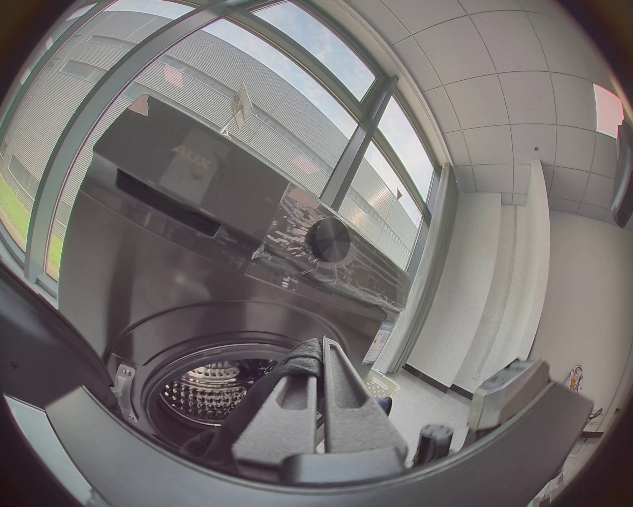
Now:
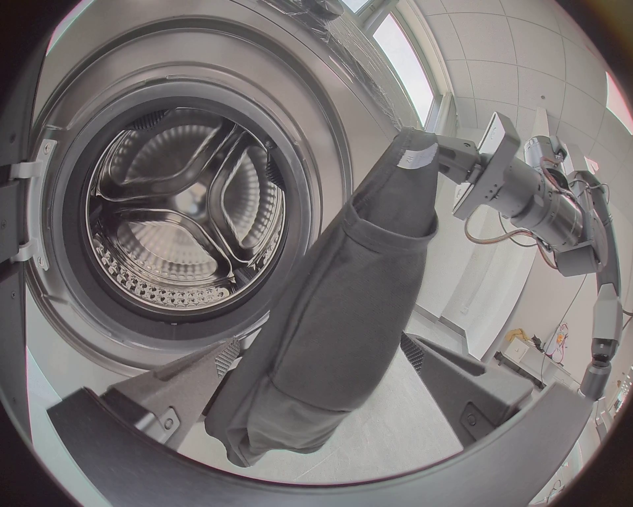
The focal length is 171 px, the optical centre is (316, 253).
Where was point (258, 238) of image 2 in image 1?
hidden
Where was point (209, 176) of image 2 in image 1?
hidden
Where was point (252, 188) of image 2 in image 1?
hidden
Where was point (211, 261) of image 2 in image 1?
[235, 371]
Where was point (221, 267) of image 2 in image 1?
[242, 374]
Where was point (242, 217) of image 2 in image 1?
hidden
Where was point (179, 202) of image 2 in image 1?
hidden
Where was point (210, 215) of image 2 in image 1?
hidden
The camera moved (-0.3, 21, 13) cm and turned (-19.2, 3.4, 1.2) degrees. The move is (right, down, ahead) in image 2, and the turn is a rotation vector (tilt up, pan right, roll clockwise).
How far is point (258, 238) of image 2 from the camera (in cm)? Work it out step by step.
Match in image 1: hidden, so can't triangulate
Depth by eye ≈ 52.5 cm
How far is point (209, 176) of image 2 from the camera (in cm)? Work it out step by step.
Match in image 1: hidden, so can't triangulate
Depth by eye ≈ 34.6 cm
